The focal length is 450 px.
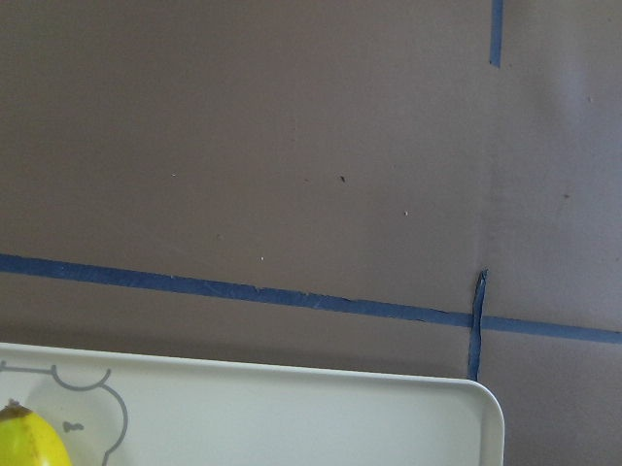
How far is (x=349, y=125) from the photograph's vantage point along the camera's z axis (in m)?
0.324

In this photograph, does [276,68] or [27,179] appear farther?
[276,68]

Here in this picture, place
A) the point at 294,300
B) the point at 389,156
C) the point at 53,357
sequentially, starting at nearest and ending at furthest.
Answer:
the point at 53,357, the point at 294,300, the point at 389,156

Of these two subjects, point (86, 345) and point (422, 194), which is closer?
point (86, 345)

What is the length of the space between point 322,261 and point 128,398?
14.5 cm

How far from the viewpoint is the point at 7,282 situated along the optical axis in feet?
0.835

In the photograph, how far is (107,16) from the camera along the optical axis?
28.5 centimetres

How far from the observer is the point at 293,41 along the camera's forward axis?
0.319 meters

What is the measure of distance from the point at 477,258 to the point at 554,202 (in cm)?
8.9

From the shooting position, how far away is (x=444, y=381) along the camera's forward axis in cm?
31.5

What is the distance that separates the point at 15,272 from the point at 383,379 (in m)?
0.235

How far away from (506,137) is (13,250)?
354 mm

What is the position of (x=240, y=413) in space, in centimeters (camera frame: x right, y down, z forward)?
(-4.4, 11.0, 28.1)

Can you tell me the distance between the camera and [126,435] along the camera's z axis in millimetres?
261

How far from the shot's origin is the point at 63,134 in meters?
0.271

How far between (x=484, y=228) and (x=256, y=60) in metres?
0.209

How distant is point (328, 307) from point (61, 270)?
165 mm

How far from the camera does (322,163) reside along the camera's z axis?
0.315m

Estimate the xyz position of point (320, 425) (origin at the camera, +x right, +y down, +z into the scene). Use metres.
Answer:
(0.006, 0.124, 0.294)

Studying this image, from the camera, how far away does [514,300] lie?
1.141 ft

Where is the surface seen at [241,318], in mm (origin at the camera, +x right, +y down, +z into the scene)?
(-45, 53, 289)

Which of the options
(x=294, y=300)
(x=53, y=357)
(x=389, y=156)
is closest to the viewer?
(x=53, y=357)

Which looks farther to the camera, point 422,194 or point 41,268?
point 422,194
